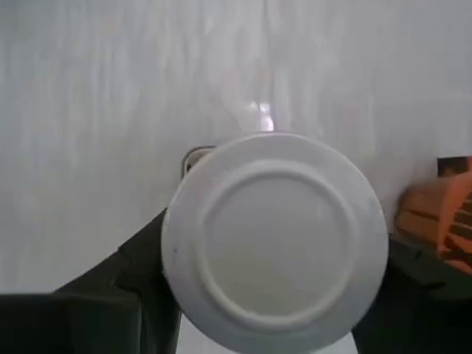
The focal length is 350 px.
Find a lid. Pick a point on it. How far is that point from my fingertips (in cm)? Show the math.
Where the fingertips would meet: at (259, 222), depth ≈ 10.9 cm
Lid: at (275, 241), depth ≈ 6.9 cm
Ahead = object depth - fingertip depth = 6.9 - 10.9 = -4.0 cm
Right of the fingertips ≈ -0.1 cm
Down from the fingertips ≈ -0.3 cm
Distance = √(ahead² + right² + down²) = √((-4.0)² + (-0.1)² + (-0.3)²) = 4.0 cm
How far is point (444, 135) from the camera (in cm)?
17.7
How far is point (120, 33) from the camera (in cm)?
17.4
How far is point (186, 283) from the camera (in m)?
0.069
